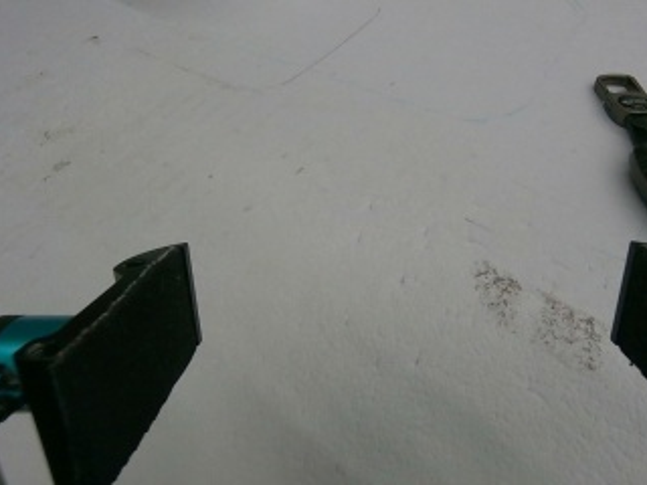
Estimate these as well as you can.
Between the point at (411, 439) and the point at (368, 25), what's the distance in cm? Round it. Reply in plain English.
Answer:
Straight-line distance, the point at (411, 439) to the point at (368, 25): 27 centimeters.
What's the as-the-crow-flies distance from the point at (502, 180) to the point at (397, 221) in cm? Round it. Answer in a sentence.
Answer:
The distance separating the point at (502, 180) and the point at (397, 221) is roughly 6 centimeters.
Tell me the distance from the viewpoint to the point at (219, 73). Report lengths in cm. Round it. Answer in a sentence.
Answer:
The photo places the point at (219, 73) at a depth of 28 centimeters.
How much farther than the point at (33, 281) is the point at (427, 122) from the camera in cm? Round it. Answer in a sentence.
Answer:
The point at (427, 122) sits deeper in the scene than the point at (33, 281), by 4 centimeters.
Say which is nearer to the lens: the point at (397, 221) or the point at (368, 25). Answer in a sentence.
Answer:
Of the point at (368, 25) and the point at (397, 221), the one nearer the lens is the point at (397, 221).
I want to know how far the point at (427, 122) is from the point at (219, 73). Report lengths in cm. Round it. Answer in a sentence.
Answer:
The distance of the point at (427, 122) from the point at (219, 73) is about 14 centimeters.
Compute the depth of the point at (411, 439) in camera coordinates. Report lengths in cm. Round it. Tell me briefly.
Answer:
The point at (411, 439) is at a depth of 13 centimeters.
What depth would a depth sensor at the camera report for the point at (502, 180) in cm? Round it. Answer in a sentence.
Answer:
The distance from the camera to the point at (502, 180) is 20 centimeters.
